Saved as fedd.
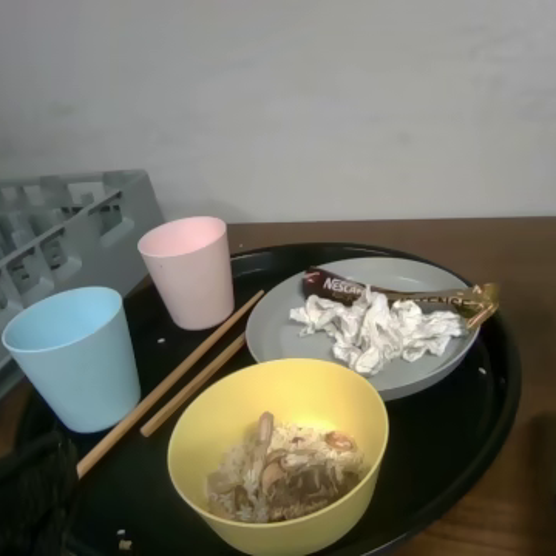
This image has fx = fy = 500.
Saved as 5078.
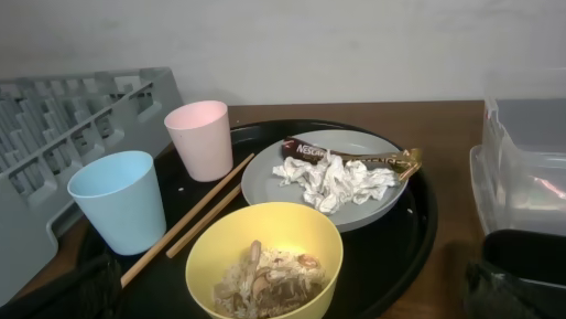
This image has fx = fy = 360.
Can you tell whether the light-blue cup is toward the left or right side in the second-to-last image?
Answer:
Left.
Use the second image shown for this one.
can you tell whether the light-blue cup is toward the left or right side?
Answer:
Left.
